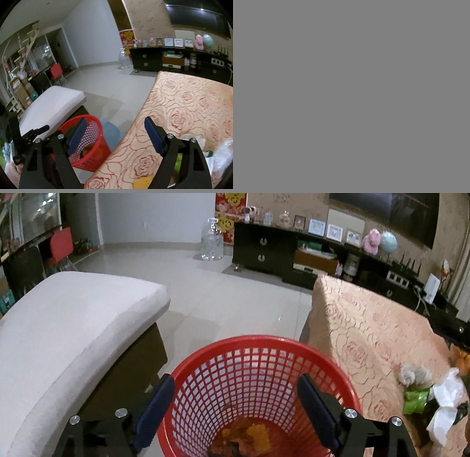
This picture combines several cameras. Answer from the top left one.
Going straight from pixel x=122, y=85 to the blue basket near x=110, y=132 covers 97.4 centimetres.
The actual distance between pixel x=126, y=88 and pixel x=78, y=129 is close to 118.0 centimetres.
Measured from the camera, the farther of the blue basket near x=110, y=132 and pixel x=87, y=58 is pixel x=87, y=58.
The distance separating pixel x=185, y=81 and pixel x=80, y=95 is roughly 66.1 centimetres.
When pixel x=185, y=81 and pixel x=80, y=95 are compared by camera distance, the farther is pixel x=80, y=95.
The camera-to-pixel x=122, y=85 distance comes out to 133.6 centimetres.
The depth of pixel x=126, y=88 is 124.5 centimetres.
